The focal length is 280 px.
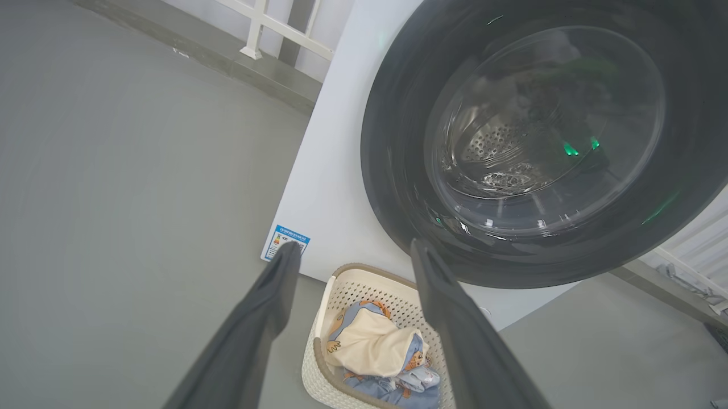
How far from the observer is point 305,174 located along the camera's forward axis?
0.42 meters

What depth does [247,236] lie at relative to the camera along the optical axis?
0.60 metres

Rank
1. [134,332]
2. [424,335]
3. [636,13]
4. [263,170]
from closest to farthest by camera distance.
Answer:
[636,13] < [134,332] < [424,335] < [263,170]

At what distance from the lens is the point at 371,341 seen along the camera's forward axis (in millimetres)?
486

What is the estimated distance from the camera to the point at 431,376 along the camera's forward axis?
0.47m

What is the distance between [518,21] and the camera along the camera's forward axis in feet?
0.96

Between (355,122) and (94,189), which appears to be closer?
(355,122)

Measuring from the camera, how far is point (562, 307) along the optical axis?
99.4 cm

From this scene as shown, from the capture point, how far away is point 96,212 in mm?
484

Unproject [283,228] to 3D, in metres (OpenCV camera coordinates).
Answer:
(-0.143, 0.053, 0.491)

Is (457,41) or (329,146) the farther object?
(329,146)

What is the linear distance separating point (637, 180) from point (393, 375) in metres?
0.46

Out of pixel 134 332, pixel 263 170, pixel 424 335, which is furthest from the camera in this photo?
pixel 263 170

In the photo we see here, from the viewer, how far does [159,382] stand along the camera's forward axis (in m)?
0.37

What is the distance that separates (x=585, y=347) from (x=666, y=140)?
0.85 m

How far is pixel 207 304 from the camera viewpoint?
46.6cm

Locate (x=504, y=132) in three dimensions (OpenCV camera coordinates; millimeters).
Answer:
(208, -98, 417)

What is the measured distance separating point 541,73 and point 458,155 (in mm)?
151

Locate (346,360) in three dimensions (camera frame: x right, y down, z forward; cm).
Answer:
(-3.1, 27.1, 46.3)

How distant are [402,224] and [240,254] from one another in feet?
1.13

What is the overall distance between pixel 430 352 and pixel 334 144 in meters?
0.45

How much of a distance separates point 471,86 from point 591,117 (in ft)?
0.60
